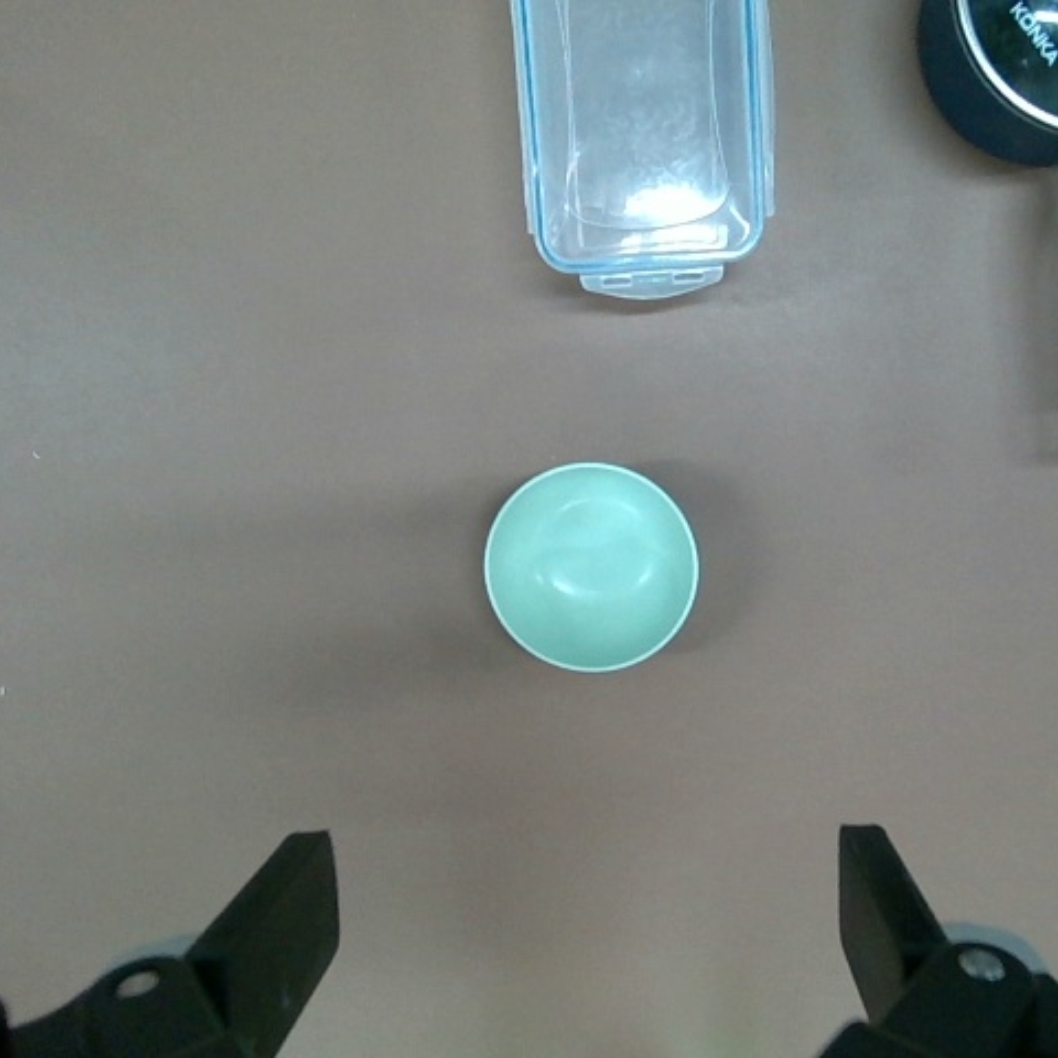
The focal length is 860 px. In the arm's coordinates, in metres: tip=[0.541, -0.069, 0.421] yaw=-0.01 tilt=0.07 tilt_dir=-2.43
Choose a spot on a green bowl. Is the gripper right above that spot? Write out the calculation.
Green bowl: pixel (591, 552)
Spot straight below the gripper: (653, 523)
Error right in the image: about -0.042 m
Error up in the image: about -0.019 m
Image right, in the arm's axes = (cos(yaw), sin(yaw)) = (cos(-0.01), sin(-0.01)) = (1.000, -0.010)
Image up, in the arm's axes = (-sin(yaw), cos(yaw)) = (0.010, 1.000)
Move = error right * image right + error up * image up = -0.042 * (1.000, -0.010) + (-0.019) * (0.010, 1.000) = (-0.042, -0.019) m
New position = tip + move = (0.541, -0.069) + (-0.042, -0.019) = (0.499, -0.088) m
Length of the move = sqrt((-0.042)^2 + (-0.019)^2) = 0.046 m
Lined up (within 0.02 m)? 0.046 >= 0.02, so no
